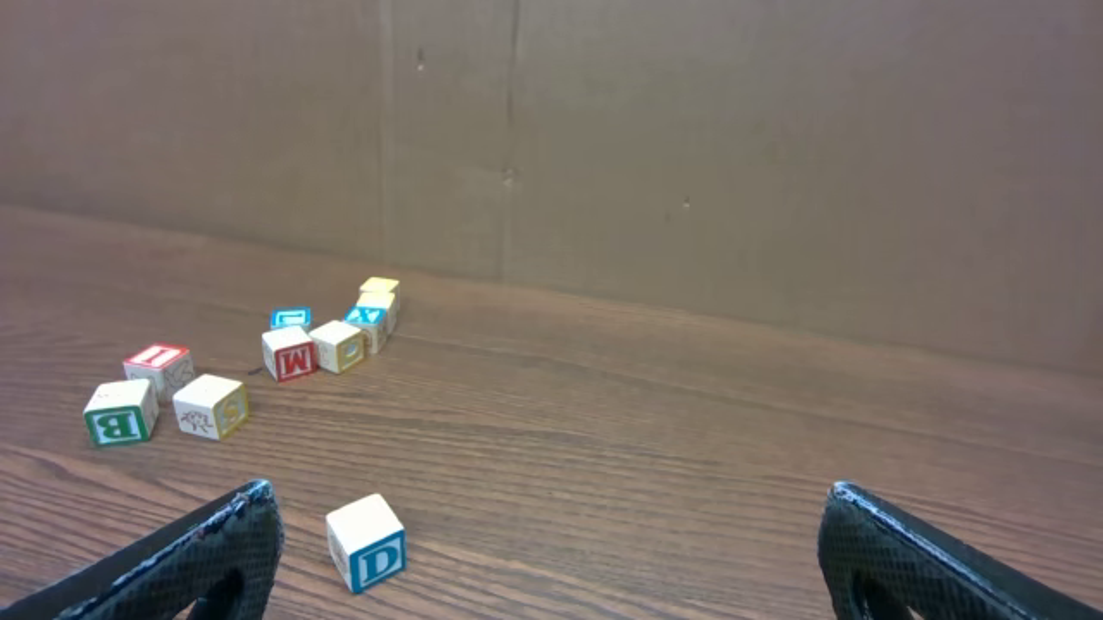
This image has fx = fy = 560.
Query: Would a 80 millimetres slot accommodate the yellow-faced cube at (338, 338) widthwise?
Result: yes
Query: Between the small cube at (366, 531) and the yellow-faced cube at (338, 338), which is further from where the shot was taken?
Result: Between the yellow-faced cube at (338, 338) and the small cube at (366, 531), the one lying at greater depth is the yellow-faced cube.
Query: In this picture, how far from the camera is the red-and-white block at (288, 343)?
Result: The red-and-white block at (288, 343) sits 431 millimetres from the camera.
